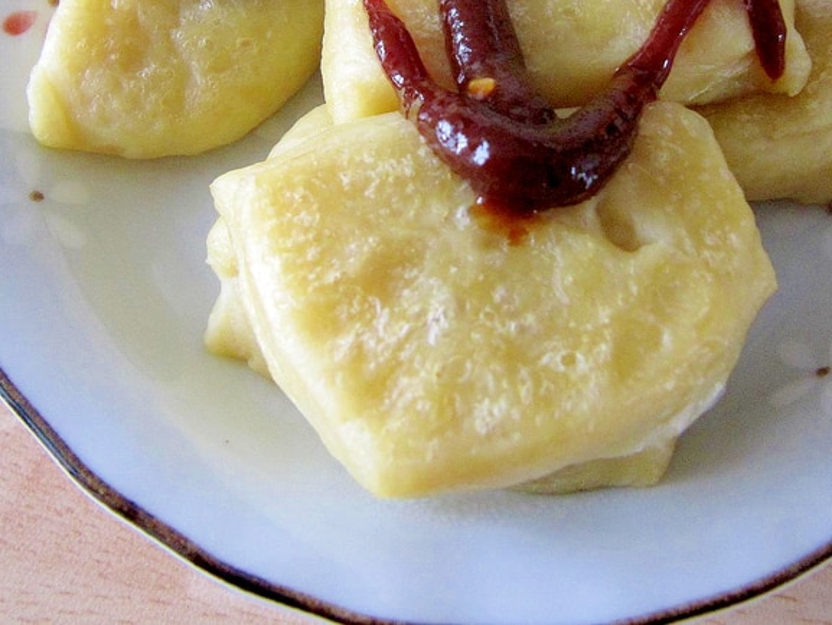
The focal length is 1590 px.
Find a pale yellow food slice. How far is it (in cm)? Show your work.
Position in the image: (495, 302)
Endpoints: (248, 302), (759, 306)
Size in the image = √((759 − 248)² + (306 − 302)²) = 511 px
True size ≈ 6.1 cm
Depth = focal length × true size / size in the image = 1590 × 6.1 / 511 = 19.0 cm
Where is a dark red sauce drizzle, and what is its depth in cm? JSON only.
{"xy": [519, 120], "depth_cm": 19.7}
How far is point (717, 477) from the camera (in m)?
0.20
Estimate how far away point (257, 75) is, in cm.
23.2
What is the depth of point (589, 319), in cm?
18.9
